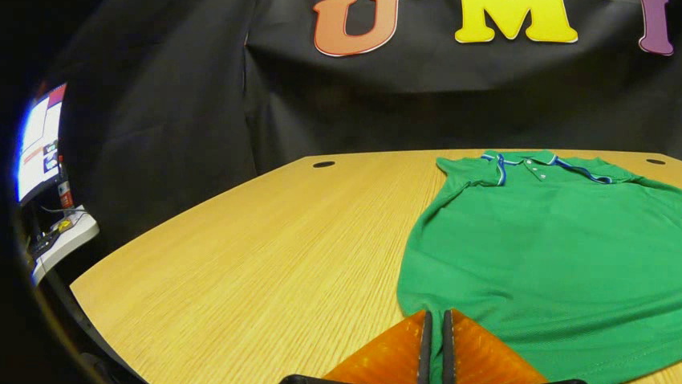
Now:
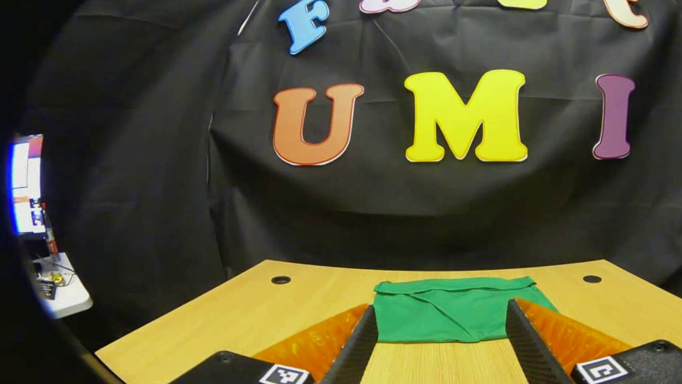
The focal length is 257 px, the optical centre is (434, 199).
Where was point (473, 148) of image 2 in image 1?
[524, 29]
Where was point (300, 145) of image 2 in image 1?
[344, 39]
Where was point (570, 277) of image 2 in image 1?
[633, 159]
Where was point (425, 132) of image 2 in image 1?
[473, 17]
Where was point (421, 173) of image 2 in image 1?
[472, 52]
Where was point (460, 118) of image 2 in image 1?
[508, 6]
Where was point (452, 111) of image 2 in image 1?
[499, 0]
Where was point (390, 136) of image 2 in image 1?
[437, 23]
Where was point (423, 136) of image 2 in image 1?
[471, 21]
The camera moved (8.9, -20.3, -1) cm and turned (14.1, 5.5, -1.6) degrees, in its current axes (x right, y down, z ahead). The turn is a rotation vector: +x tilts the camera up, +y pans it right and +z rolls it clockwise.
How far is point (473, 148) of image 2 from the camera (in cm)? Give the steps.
Same point in image 1: (524, 29)
Lens distortion: too large to triangulate
Depth by eye ≈ 65.3 cm
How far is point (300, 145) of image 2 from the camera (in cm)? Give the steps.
Same point in image 1: (344, 39)
Lens distortion: too large to triangulate
Depth by eye ≈ 67.6 cm
